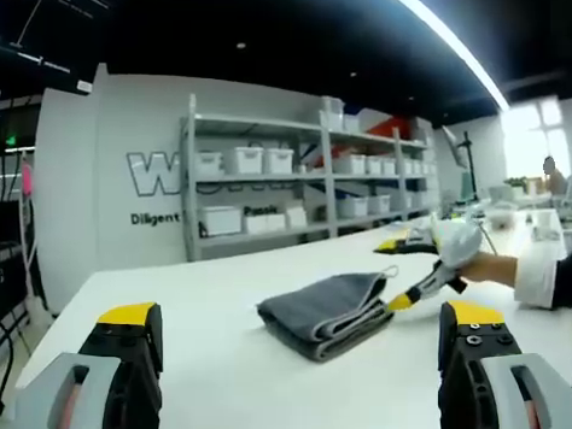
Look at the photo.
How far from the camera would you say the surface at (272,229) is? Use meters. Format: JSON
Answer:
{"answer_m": 2.684}
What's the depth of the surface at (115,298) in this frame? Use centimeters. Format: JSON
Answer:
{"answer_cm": 56.5}
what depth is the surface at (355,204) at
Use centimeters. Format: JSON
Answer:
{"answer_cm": 322.7}
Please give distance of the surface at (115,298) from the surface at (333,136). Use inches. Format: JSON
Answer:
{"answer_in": 117.8}
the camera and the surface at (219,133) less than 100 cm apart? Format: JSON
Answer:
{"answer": false}
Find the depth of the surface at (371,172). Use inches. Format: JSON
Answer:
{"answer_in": 128.0}
